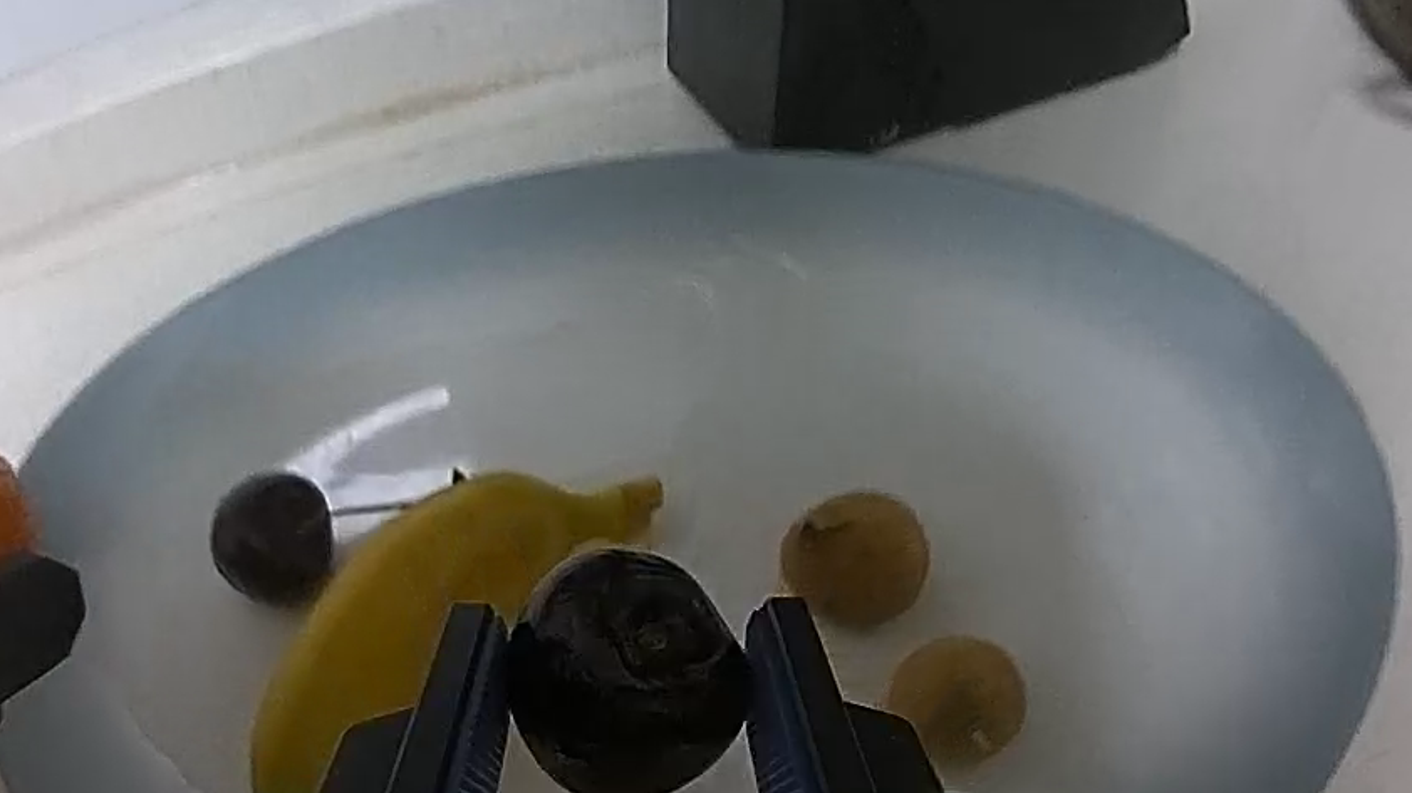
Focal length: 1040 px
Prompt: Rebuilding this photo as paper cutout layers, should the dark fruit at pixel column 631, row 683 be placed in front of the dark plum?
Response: yes

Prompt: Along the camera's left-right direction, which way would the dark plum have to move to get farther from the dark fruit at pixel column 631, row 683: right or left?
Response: left

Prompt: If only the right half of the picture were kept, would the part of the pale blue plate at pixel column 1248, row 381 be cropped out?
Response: no

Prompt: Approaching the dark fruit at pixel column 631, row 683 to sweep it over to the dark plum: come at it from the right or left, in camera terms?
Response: right

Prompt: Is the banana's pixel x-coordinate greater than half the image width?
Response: no

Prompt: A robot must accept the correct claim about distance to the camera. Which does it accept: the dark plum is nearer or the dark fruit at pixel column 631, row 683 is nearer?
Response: the dark fruit is nearer

